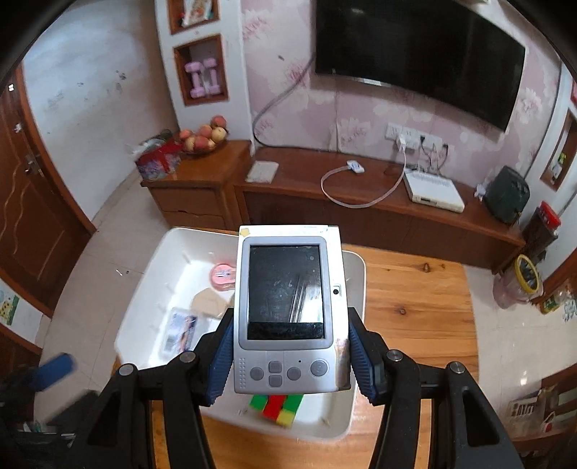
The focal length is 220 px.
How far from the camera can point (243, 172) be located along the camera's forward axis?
1.029 m

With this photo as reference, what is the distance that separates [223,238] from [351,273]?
197 mm

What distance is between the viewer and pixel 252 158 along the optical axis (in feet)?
3.658

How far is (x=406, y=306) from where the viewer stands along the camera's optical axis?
33.5 cm

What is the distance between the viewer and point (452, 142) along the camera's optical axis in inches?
34.15

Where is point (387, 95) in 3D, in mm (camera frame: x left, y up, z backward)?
(-462, 772, -796)

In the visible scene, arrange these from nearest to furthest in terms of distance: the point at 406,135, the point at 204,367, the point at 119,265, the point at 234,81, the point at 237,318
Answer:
the point at 204,367, the point at 237,318, the point at 234,81, the point at 406,135, the point at 119,265

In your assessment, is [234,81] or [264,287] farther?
[234,81]

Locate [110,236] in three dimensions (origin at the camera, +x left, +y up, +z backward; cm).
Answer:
(141.9, 14.5, -131.9)

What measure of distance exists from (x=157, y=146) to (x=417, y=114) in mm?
1250

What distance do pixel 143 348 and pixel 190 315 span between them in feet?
0.335

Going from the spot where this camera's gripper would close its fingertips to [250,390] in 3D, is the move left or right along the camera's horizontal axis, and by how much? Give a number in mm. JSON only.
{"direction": "left", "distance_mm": 20}

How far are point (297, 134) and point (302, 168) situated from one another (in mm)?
243

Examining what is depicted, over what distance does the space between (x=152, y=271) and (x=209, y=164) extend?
77.4cm

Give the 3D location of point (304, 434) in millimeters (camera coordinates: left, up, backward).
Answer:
(-14, -189, -178)

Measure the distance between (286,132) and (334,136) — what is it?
265mm

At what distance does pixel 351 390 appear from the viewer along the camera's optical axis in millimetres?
202

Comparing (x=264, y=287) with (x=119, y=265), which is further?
(x=119, y=265)

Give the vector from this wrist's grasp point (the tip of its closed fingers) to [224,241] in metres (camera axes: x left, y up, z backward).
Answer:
(0.102, 0.057, -0.198)

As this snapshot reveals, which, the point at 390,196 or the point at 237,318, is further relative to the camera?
the point at 390,196

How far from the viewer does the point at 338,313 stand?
0.332 ft

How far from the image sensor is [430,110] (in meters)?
0.778

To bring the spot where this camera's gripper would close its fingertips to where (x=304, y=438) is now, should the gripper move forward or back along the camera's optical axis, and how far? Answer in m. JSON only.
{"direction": "forward", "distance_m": 0.038}

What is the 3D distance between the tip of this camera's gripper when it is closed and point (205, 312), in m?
0.228

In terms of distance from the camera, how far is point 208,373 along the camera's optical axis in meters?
0.070

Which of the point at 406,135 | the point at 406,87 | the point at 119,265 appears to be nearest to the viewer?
the point at 406,87

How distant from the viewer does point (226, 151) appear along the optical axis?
973 mm
